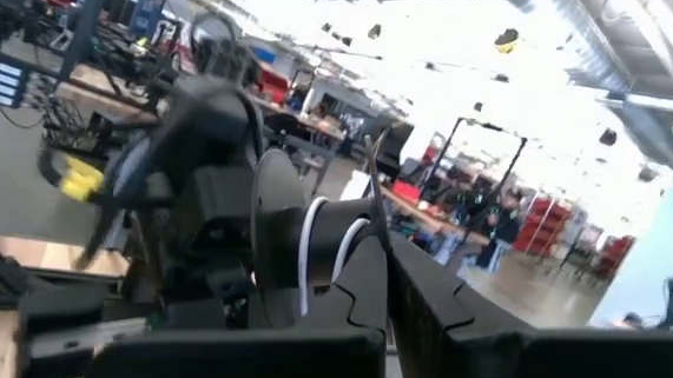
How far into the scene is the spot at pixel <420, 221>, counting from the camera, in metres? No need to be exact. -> The camera is 3.81 m from the spot at pixel <420, 221>.
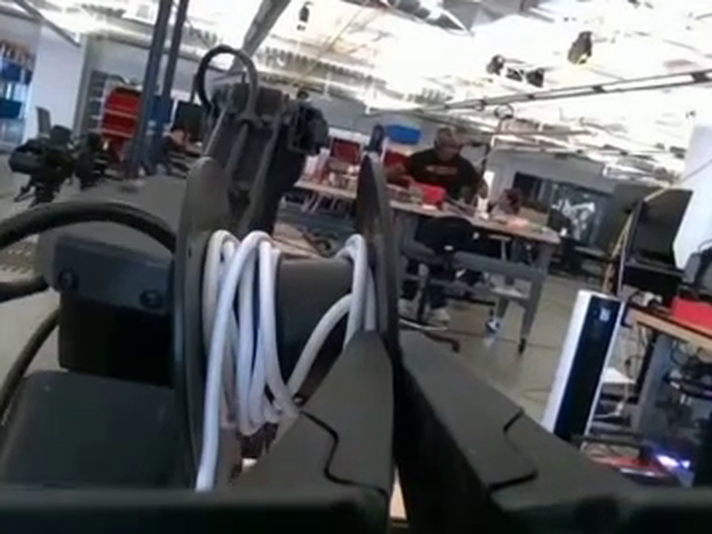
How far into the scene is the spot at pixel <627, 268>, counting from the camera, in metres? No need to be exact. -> The camera is 4.27 m from the spot at pixel <627, 268>.
